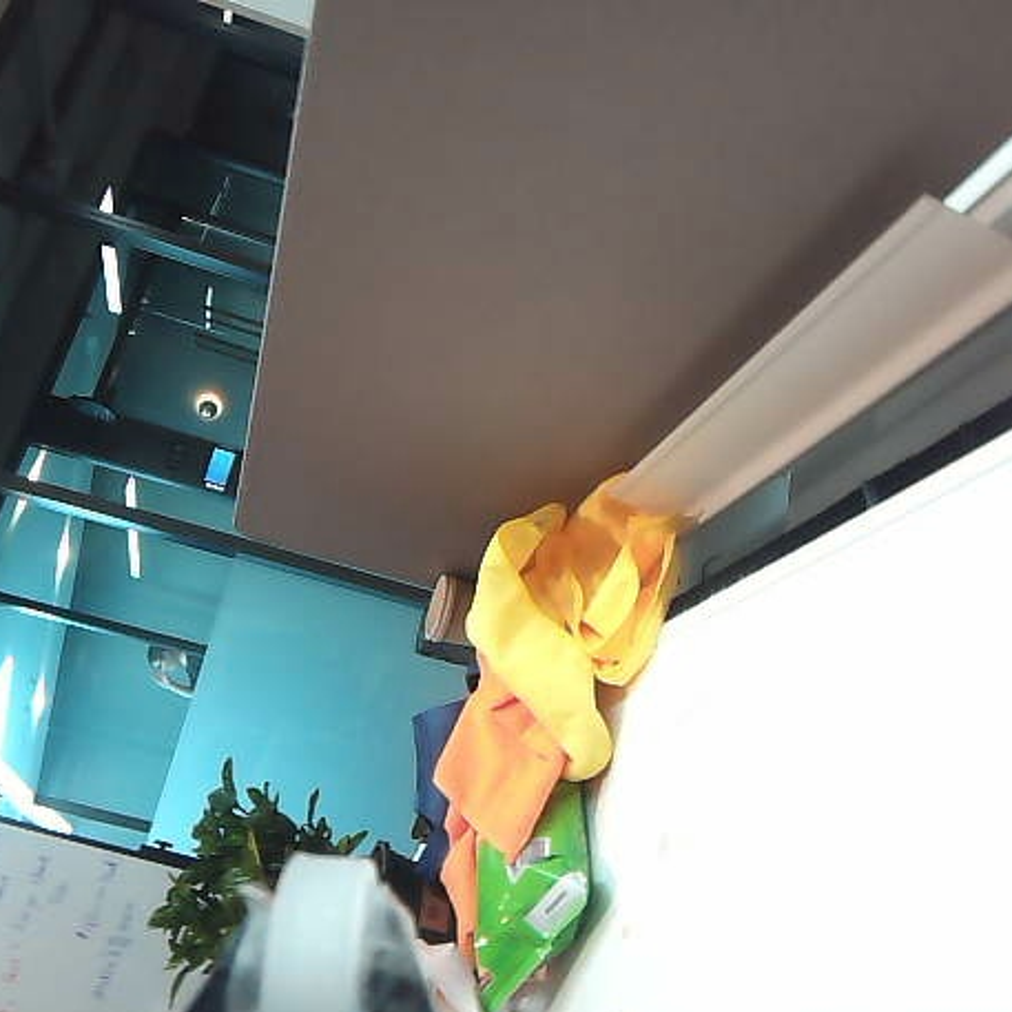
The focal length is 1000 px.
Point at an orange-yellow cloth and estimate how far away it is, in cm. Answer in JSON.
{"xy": [574, 587], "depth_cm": 80.9}
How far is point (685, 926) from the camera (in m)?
0.59
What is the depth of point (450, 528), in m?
0.97
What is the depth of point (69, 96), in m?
4.44
